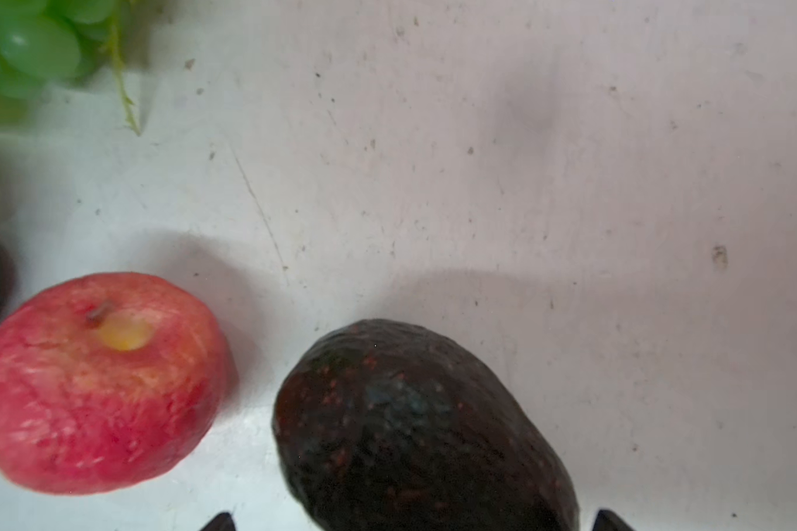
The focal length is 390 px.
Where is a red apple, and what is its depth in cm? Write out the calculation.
Pixel: (96, 379)
Edge pixels: (62, 284), (133, 484)
Apparent size = √((133 − 62)² + (484 − 284)²) = 212 px
Actual size ≈ 5.4 cm
Depth = focal length × actual size ÷ apparent size = 390 × 5.4 ÷ 212 = 9.9 cm
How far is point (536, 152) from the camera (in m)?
0.134
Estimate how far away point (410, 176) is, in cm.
13.7
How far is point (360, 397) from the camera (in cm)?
9.3
